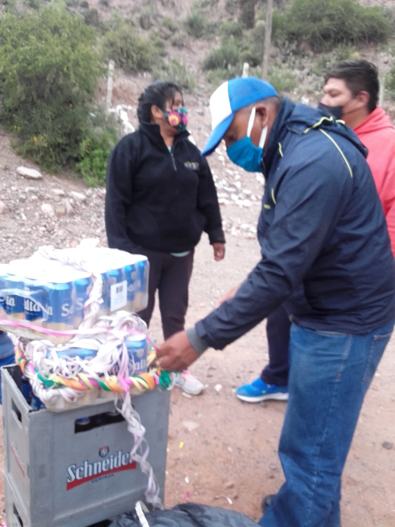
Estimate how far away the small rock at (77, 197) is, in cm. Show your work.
Opposite edges: (69, 193), (86, 199)
Actual size ~ 28.2 cm
Size in the image = sqrt((86 - 69)**2 + (199 - 193)**2) = 18 px
Focal length ~ 500 px
Depth = focal length * actual size / size in the image = 500 * 28.2 / 18 = 783.3 cm
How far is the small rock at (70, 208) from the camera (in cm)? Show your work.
Opposite edges: (67, 198), (70, 215)
Actual size ~ 25.0 cm
Size in the image = sqrt((70 - 67)**2 + (215 - 198)**2) = 17 px
Depth = focal length * actual size / size in the image = 500 * 25.0 / 17 = 735.3 cm
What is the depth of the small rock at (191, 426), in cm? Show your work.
Opposite edges: (182, 425), (199, 425)
Actual size ~ 11.0 cm
Size in the image = 199 - 182 = 17 px
Depth = focal length * actual size / size in the image = 500 * 11.0 / 17 = 323.5 cm
